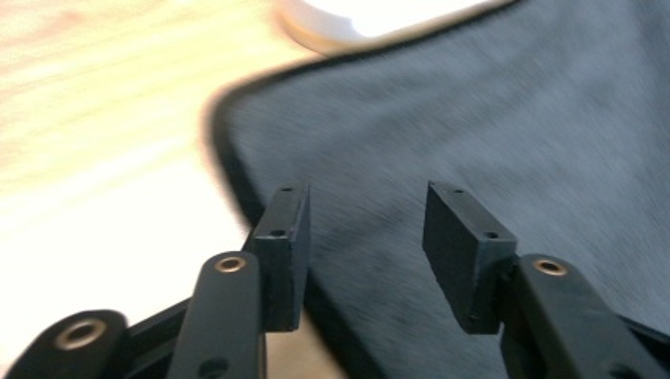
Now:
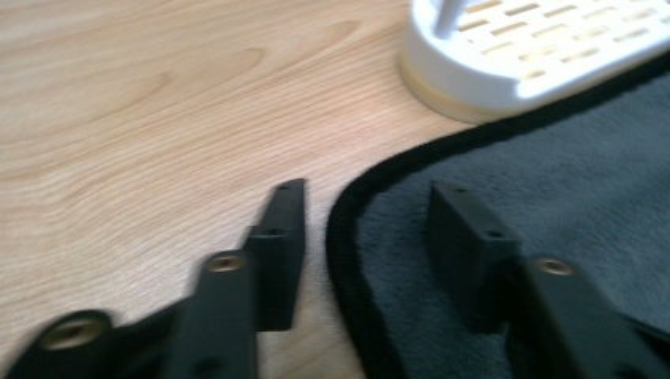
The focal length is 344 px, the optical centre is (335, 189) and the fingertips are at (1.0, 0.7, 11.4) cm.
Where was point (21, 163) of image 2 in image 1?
out of view
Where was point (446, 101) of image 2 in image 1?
[311, 37]
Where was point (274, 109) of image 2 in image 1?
[171, 42]
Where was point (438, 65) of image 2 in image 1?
[306, 11]
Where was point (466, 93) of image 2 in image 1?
[323, 30]
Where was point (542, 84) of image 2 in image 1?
[384, 28]
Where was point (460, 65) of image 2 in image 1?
[322, 11]
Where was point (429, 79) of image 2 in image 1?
[296, 20]
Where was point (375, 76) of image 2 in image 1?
[258, 20]
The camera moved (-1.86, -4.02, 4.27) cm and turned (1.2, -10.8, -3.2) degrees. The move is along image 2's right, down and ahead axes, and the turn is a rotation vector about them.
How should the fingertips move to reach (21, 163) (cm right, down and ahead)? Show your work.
In image 1: out of view, so can't triangulate
Estimated depth ≈ 12.4 cm
Right of the camera = (x - centre x) * depth / focal length = (21 - 335) * 12.4 / 344 = -11.3 cm
Down from the camera = (y - centre y) * depth / focal length = (163 - 189) * 12.4 / 344 = -0.9 cm
Offset = (right, down, depth) - fingertips = (-11.3, -0.9, 12.4) - (1.0, 0.7, 11.4) = (-12.3, -1.6, 1.0) cm
Is that point where the fingertips would close? no
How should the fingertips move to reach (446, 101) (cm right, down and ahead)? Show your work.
In image 1: (311, 37)
Lens distortion: small
Corrected for the turn = (311, 37) rotated by (-1.2, 10.8, 3.2) degrees = (384, 45)
Shift in x = 384 - 446 = -62 px
Pixels from centre = 384 - 335 = 49 px
Depth = (focal length * move right - pixels from centre * move ahead) / shift = (344 * (-1.86) - 49 * 4.27) / (-62) = (-639.84 - 209.23) / (-62) = -849.07 / (-62) = 13.7 cm
Right of the camera = (x - centre x) * depth / focal length = (446 - 335) * 13.7 / 344 = 4.4 cm
Down from the camera = (y - centre y) * depth / focal length = (101 - 189) * 13.7 / 344 = -3.5 cm
Offset = (right, down, depth) - fingertips = (4.4, -3.5, 13.7) - (1.0, 0.7, 11.4) = (3.4, -4.2, 2.3) cm
Is that point where the fingertips would close? no
